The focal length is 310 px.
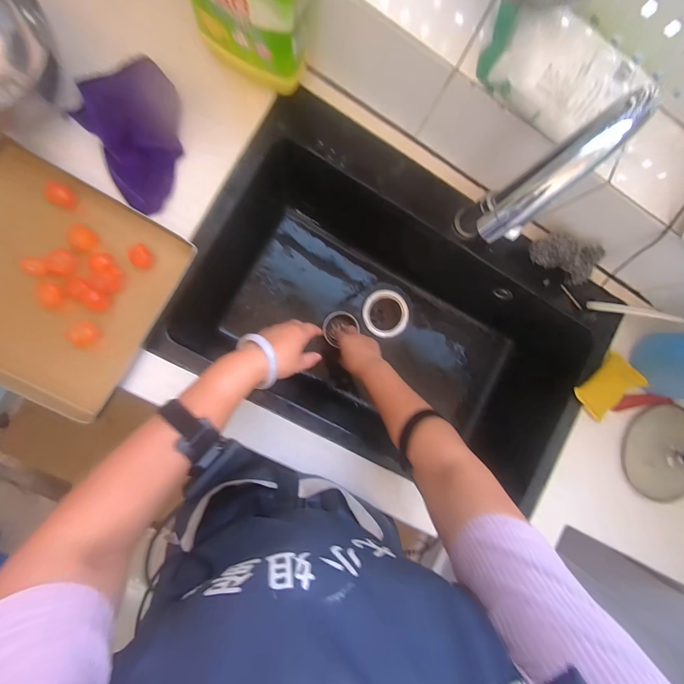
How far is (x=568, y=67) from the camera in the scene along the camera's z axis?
0.34 meters

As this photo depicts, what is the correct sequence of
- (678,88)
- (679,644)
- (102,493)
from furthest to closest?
(679,644) > (678,88) > (102,493)

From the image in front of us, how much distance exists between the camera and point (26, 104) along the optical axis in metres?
0.38

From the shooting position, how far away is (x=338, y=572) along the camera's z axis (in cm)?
24.2

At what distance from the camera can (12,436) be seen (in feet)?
3.94

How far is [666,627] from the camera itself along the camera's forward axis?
58.3cm

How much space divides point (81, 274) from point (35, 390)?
0.17 m

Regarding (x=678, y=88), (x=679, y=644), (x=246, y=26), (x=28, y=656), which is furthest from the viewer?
(x=679, y=644)

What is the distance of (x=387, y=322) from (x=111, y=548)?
66.3 cm

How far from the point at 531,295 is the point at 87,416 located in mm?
764

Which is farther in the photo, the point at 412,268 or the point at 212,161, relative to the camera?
the point at 412,268

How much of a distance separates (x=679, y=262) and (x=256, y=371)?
26.31 inches

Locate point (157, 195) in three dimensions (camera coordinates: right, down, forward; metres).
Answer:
(-0.264, -0.211, 0.437)

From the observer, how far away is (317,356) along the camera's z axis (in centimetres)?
43.9

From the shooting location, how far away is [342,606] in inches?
8.48

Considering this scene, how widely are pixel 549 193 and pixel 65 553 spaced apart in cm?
44.1

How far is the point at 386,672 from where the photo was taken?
7.27 inches

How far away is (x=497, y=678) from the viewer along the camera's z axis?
186 mm

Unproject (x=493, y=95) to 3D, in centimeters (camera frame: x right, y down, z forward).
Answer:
(19.4, -31.6, 39.2)

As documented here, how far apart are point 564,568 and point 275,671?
21.2cm

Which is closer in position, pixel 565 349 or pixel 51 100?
pixel 51 100

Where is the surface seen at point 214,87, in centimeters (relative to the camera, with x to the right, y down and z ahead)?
(-18.9, -37.7, 45.2)

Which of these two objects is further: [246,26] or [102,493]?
[246,26]
